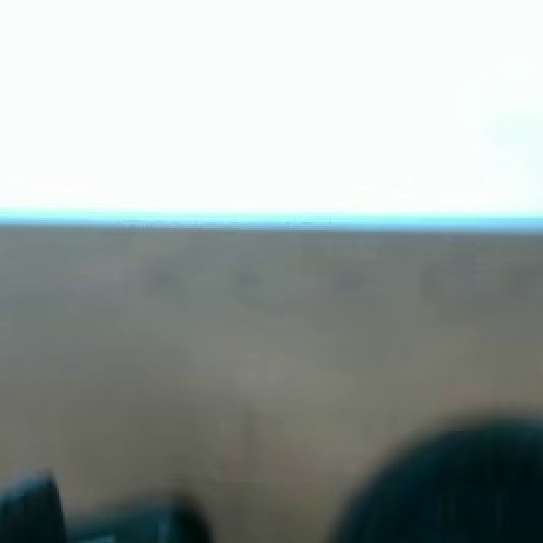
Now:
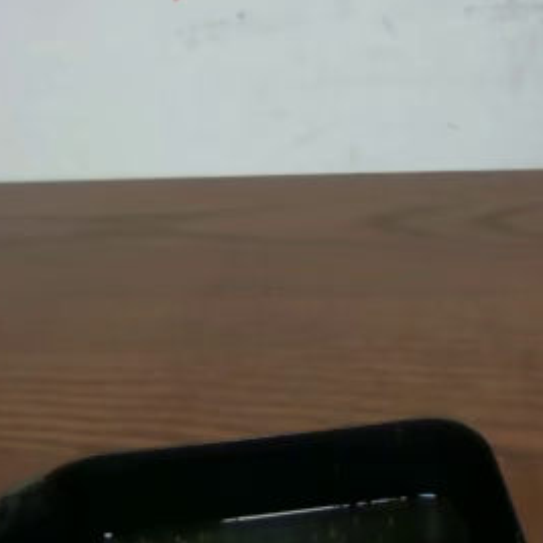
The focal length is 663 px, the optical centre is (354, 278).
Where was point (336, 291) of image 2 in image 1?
[114, 358]
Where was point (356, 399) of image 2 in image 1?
[128, 461]
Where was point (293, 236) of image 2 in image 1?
[78, 296]
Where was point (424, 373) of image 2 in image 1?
[176, 436]
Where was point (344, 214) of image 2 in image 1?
[122, 270]
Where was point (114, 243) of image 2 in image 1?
out of view
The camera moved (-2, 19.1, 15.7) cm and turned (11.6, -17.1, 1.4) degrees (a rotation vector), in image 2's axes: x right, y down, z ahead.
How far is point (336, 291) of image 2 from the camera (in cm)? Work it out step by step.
Same point in image 1: (114, 358)
Lens distortion: small
With the camera's turn undone = (114, 358) rotated by (-11.6, 17.1, -1.4) degrees = (320, 495)
Parallax in y = 495 - 291 = 204 px
Pixels from centre = 495 - 278 = 217 px
Depth = (focal length × move down - pixels from centre × move ahead) / parallax = (663 × 19.1 - 217 × 15.7) / 204 = (12663.3 - 3406.9) / 204 = 9256.4 / 204 = 45.4 cm
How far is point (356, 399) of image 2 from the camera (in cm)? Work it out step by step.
Same point in image 1: (128, 461)
Lens distortion: small
With the camera's turn undone = (128, 461) rotated by (-11.6, 17.1, -1.4) degrees = (332, 605)
Parallax in y = 605 - 399 = 206 px
Pixels from centre = 605 - 278 = 327 px
Depth = (focal length × move down - pixels from centre × move ahead) / parallax = (663 × 19.1 - 327 × 15.7) / 206 = (12663.3 - 5133.9) / 206 = 7529.4 / 206 = 36.6 cm
